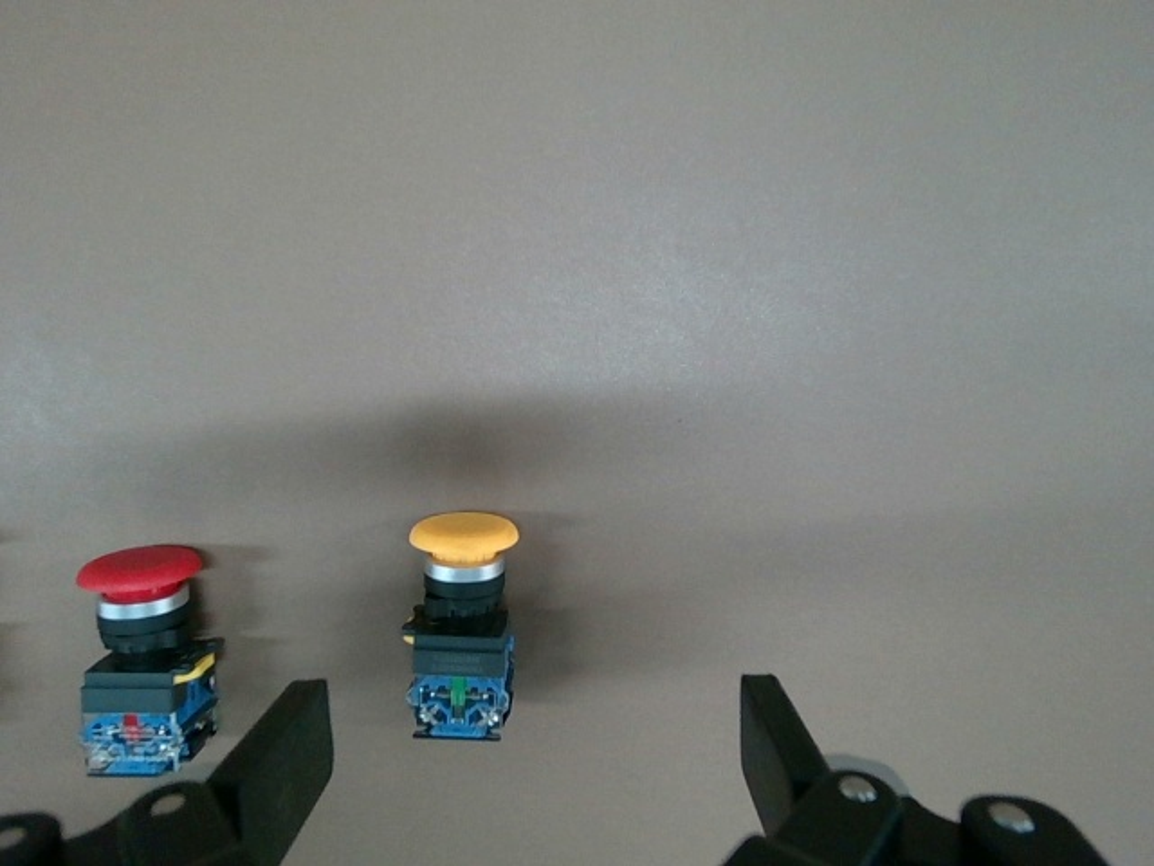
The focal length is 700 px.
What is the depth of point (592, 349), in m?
0.267
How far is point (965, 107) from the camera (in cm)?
26.2
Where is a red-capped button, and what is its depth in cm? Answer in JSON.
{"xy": [130, 576], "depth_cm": 24.4}
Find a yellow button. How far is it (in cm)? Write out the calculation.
Pixel: (462, 540)
Endpoints: (410, 540), (516, 540)
Apparent size = 516 − 410 = 106 px
Real size ≈ 3.8 cm
Distance from the camera = focal length × real size ÷ apparent size = 700 × 3.8 ÷ 106 = 25.1 cm
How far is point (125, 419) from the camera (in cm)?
26.5
